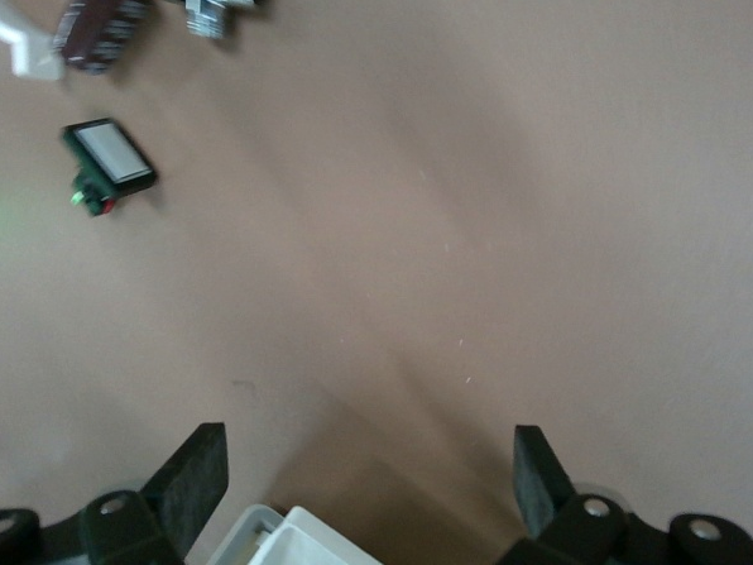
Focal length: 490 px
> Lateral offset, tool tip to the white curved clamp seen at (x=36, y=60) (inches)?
left 8.6 inches
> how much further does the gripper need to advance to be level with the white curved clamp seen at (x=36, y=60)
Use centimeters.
approximately 15.4 centimeters
